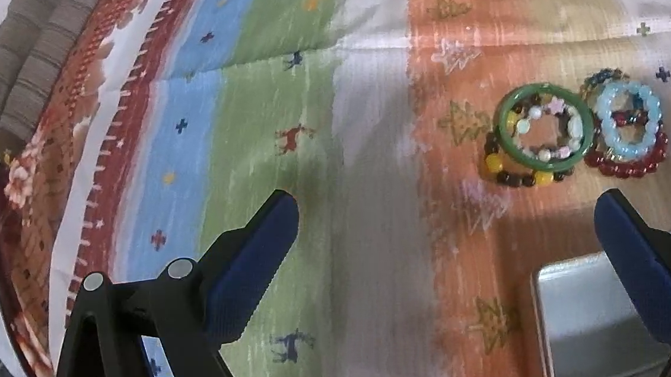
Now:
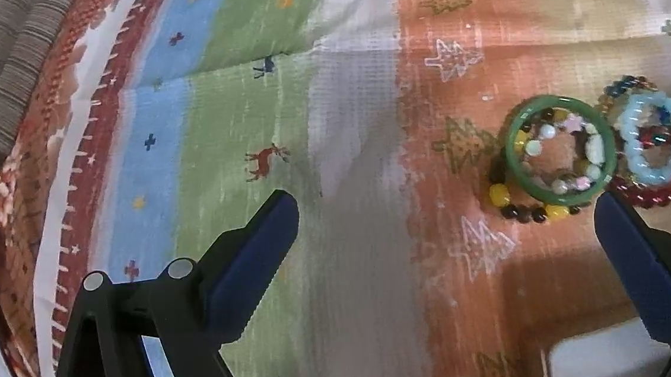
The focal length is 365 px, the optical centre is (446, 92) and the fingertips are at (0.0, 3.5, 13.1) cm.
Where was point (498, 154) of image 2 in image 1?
[493, 131]
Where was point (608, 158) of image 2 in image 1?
[586, 134]
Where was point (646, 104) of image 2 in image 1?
[621, 91]
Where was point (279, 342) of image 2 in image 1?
[299, 293]
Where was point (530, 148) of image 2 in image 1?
[520, 126]
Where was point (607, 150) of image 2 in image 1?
[585, 128]
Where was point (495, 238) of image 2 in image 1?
[491, 200]
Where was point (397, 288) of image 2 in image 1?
[407, 239]
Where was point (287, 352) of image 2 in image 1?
[306, 303]
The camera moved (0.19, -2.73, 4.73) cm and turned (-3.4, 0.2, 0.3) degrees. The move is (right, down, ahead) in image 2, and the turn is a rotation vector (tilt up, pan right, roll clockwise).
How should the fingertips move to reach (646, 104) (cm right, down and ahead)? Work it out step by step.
In image 1: (621, 91)
Lens distortion: large, but it has little effect on this depth
Corrected for the turn = (621, 91) rotated by (3.4, -0.2, -0.3) degrees = (620, 68)
Disparity in y = 68 − 104 = -36 px
Pixels from centre = 68 − 92 = -24 px
Depth = (focal length × move down − pixels from centre × move ahead) ÷ disparity = (365 × (-2.73) − (-24) × 4.73) ÷ (-36) = (-996.45 − (-113.52)) ÷ (-36) = -882.93 ÷ (-36) = 24.5 cm
Right of the camera ≈ 15.0 cm
Down from the camera ≈ 0.8 cm
Offset = (right, down, depth) − fingertips = (15.0, 0.8, 24.5) − (0.0, 3.5, 13.1) = (15.0, -2.7, 11.4) cm
Between the fingers? no
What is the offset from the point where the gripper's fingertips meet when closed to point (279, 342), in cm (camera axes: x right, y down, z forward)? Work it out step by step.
In image 1: (299, 293)
Lens distortion: too large to triangulate
Estimated depth ≈ 16.5 cm
Right of the camera ≈ -10.1 cm
Down from the camera ≈ 15.1 cm
Offset = (right, down, depth) − fingertips = (-10.1, 15.1, 16.5) − (0.0, 3.5, 13.1) = (-10.1, 11.6, 3.4) cm
Between the fingers? no
